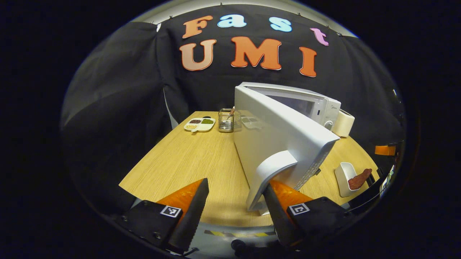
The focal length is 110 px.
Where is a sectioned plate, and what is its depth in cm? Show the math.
Position in the image: (200, 124)
Edges: (185, 124), (214, 123)
Apparent size = √((214 - 185)² + (124 - 123)²) = 29 px
True size ≈ 18.1 cm
Depth = focal length · true size / apparent size = 110 · 18.1 / 29 = 68.7 cm
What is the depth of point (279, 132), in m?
0.142
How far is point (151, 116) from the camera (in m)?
0.852
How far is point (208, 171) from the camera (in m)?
0.371
